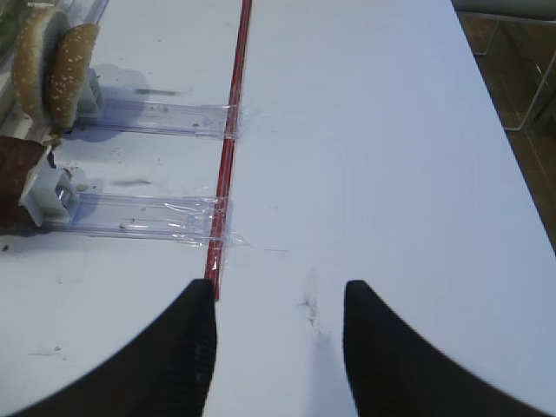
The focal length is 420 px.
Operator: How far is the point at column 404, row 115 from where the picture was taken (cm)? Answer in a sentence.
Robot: I'd estimate 42 centimeters.
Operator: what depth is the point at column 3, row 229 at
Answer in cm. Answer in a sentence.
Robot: The point at column 3, row 229 sits about 31 centimeters away.
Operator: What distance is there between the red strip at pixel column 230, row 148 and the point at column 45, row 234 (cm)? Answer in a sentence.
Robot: It comes to 16 centimeters.
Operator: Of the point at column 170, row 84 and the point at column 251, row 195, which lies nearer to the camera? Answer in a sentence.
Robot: The point at column 251, row 195 is in front.
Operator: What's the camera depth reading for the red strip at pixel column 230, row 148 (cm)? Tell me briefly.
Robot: Close to 38 centimeters.
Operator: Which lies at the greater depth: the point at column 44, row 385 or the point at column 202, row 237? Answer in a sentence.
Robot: The point at column 202, row 237 is the more distant one.
